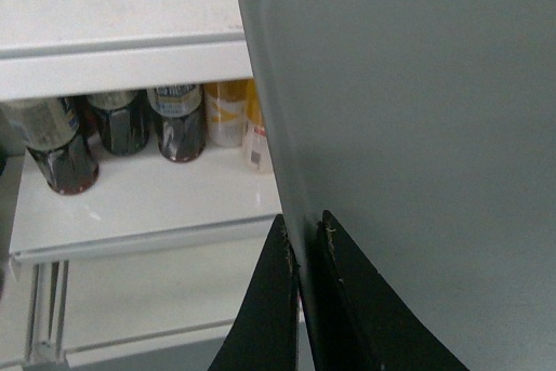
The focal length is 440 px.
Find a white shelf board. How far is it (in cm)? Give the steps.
Pixel: (148, 201)
Opposite edges: (137, 154), (147, 249)
Size in pixels = √((147 - 137)² + (249 - 154)²) = 96 px
Real size ≈ 12.6 cm
Depth = focal length · real size / size in pixels = 440 · 12.6 / 96 = 57.8 cm
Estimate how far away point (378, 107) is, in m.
0.125
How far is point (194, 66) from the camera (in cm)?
30.6
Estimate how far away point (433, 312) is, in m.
0.094
